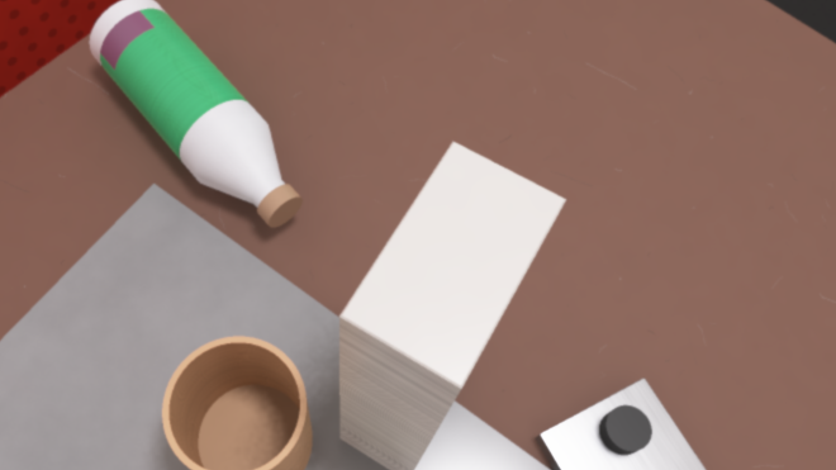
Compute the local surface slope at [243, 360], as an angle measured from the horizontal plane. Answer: roughly 90°
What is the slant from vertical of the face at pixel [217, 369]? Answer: roughly 0°
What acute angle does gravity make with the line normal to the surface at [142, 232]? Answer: roughly 0°
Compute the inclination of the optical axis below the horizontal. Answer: roughly 65°
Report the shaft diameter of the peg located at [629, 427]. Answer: roughly 28 mm
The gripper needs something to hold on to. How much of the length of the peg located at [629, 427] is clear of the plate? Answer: roughly 16 mm
